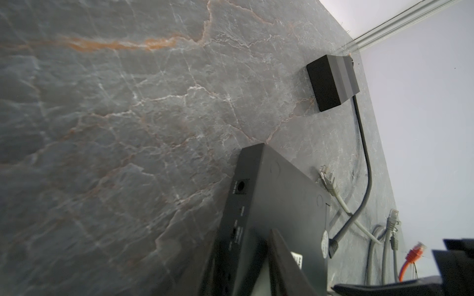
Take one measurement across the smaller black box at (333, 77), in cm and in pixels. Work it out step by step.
Actual size ≈ 6.3 cm
Endpoints: (326, 55), (341, 103)
Size in the image = √((341 − 326)² + (103 − 55)²) = 50 px
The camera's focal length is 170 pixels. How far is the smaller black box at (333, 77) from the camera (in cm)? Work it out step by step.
Distance from the camera = focal length × actual size ÷ size in the image = 170 × 6.3 ÷ 50 = 21.4 cm
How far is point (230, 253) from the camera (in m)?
0.084
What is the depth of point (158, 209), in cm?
8.6
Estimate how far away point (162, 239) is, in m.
0.085
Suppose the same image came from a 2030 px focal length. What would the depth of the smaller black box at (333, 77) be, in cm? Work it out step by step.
Distance from the camera = focal length × actual size ÷ size in the image = 2030 × 6.3 ÷ 50 = 255.8 cm
